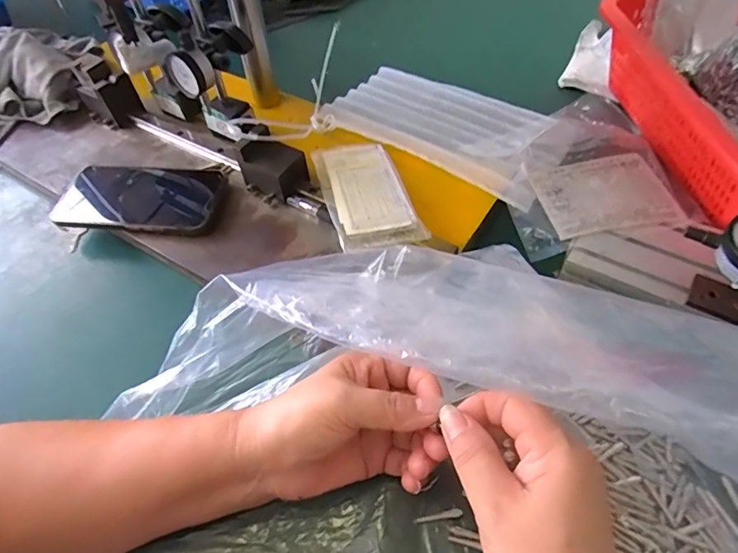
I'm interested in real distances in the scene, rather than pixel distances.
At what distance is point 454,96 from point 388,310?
32.9cm

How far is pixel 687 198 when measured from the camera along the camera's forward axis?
0.418 meters

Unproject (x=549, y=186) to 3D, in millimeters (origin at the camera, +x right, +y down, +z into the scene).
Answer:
(165, -82, 434)

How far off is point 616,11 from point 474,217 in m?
0.270

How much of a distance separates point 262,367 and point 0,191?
0.405 meters

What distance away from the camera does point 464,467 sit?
242 mm

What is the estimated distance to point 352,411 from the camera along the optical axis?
0.878 ft

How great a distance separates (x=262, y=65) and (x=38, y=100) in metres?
0.279

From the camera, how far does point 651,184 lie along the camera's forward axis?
42.2cm

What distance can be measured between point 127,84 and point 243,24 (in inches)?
5.97

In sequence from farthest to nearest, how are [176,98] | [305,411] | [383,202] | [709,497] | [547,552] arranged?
1. [176,98]
2. [383,202]
3. [709,497]
4. [305,411]
5. [547,552]

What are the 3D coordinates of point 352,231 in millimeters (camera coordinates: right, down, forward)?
(-14, -38, 401)

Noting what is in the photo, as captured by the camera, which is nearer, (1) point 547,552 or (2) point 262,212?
(1) point 547,552

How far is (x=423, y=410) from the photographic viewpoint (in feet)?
0.889

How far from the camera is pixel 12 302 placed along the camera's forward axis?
436 millimetres

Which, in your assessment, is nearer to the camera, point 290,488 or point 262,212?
point 290,488

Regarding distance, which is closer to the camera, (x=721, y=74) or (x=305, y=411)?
(x=305, y=411)

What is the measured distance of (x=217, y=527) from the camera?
30.8cm

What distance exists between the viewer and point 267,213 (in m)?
0.453

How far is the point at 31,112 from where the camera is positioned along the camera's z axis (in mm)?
573

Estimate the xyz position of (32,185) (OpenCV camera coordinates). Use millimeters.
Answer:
(-363, -99, 512)

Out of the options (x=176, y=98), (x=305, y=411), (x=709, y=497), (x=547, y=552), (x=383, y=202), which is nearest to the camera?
(x=547, y=552)

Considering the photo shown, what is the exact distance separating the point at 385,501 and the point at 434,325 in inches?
4.85
